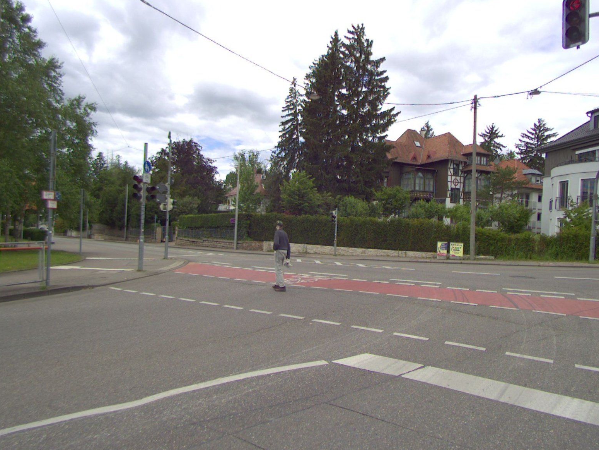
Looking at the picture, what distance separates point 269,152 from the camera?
62.0 metres

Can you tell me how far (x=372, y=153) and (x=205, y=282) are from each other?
36.1 meters

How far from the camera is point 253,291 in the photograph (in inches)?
350

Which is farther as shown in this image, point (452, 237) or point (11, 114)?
point (452, 237)

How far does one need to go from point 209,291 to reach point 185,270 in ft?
14.6

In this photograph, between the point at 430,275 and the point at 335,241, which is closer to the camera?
the point at 430,275

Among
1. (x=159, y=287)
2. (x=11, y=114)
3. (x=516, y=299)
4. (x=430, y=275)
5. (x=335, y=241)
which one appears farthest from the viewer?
(x=335, y=241)

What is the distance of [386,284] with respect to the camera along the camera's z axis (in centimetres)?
994

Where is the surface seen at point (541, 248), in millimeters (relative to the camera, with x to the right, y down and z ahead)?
(15284, 1413, 24126)

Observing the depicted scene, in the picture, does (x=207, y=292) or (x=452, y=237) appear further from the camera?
(x=452, y=237)

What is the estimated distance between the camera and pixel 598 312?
6950 mm

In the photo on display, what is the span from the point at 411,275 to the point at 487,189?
45.4 meters

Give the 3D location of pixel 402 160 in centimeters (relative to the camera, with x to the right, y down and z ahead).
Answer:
(1486, -883, 5484)

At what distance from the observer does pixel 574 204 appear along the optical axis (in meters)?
28.7

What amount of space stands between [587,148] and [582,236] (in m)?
15.5

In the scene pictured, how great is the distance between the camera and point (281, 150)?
6131 centimetres

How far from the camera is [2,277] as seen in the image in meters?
10.1

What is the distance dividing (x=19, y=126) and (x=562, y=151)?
43.0 meters

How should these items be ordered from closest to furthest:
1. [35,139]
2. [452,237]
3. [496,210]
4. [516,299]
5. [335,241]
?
[516,299] → [35,139] → [452,237] → [335,241] → [496,210]

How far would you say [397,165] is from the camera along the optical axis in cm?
5438

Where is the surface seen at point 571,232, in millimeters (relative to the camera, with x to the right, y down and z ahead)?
(16891, 462, 23682)

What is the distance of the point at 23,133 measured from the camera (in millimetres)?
17665

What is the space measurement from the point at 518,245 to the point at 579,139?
58.3ft
